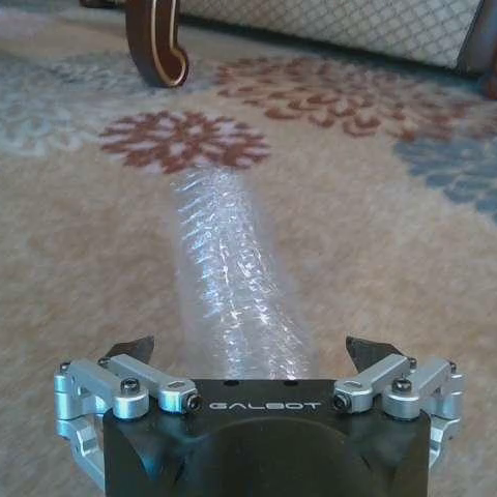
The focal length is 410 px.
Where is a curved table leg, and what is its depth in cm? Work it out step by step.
Location: (158, 47)
Edges: (130, 47), (177, 39)
Span in the image = √((177 − 130)² + (47 − 39)²) = 48 px
True span ≈ 7.9 cm
Depth = focal length × true span / span in the image = 410 × 7.9 / 48 = 67.5 cm
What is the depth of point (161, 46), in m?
0.658
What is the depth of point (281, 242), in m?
0.343
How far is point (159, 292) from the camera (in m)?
0.300
